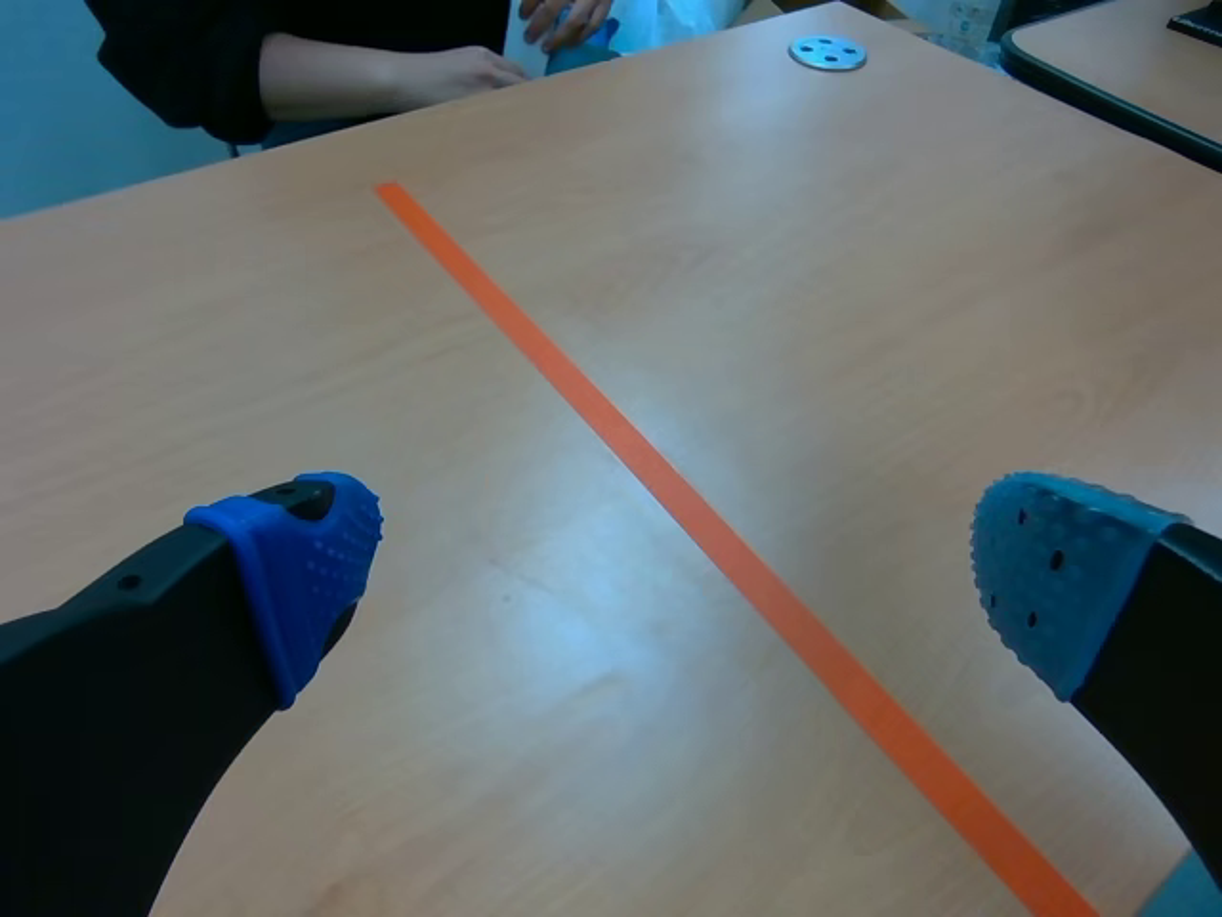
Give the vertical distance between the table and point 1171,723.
Approximately 227 millimeters.
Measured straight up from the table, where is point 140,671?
Approximately 234 millimeters.
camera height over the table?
Approximately 305 millimeters.
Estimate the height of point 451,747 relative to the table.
Approximately 0 millimeters.
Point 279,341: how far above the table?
Approximately 0 millimeters.
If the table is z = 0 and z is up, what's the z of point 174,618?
Approximately 234 millimeters.
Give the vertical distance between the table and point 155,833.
Approximately 221 millimeters.
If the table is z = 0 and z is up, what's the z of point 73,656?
Approximately 241 millimeters.
